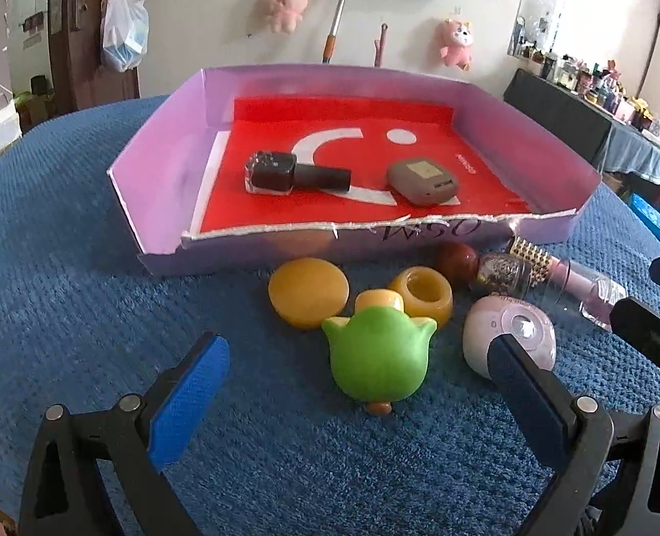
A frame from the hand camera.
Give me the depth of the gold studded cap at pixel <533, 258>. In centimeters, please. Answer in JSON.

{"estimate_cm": 16.7}

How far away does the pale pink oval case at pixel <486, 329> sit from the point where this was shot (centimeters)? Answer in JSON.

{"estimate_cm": 13.1}

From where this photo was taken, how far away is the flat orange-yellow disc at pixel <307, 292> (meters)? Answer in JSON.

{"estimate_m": 0.145}

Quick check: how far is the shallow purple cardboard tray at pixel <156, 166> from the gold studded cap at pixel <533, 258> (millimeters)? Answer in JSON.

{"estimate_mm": 244}

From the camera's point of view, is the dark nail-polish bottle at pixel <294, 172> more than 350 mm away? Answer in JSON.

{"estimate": false}

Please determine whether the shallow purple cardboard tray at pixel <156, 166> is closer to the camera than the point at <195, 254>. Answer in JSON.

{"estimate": false}

